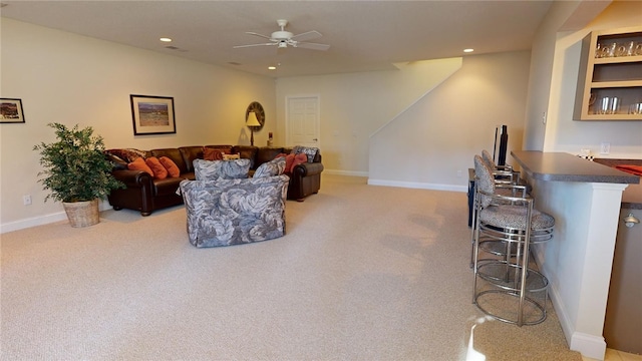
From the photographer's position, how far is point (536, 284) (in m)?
2.73

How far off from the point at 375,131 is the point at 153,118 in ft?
14.2

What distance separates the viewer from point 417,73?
7.60 meters

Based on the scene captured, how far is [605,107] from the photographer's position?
2953 millimetres

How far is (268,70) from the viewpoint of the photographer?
7.61 meters

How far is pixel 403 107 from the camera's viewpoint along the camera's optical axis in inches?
305

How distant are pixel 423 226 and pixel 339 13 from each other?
2.71m

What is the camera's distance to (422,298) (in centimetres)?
252

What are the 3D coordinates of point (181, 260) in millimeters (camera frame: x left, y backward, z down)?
(1348, -3225, 768)

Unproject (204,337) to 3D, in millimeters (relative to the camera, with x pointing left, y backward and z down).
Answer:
(722, -2066, 969)

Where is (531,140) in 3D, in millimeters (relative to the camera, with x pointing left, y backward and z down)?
(-2590, -4125, -488)

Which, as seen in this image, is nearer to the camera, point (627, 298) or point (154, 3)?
point (627, 298)

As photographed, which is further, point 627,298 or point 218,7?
point 218,7

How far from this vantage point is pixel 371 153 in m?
7.07

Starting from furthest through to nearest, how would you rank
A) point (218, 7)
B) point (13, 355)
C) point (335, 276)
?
point (218, 7), point (335, 276), point (13, 355)

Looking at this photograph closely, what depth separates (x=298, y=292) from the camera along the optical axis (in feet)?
8.57

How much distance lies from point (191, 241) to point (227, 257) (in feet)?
1.81

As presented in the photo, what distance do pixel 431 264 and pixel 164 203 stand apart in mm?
3800

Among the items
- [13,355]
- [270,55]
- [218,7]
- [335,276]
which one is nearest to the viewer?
[13,355]

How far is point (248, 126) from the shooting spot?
8.02 m

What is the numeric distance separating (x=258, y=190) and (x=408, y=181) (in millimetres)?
4096

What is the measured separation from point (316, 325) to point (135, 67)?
202 inches

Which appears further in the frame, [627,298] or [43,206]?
[43,206]
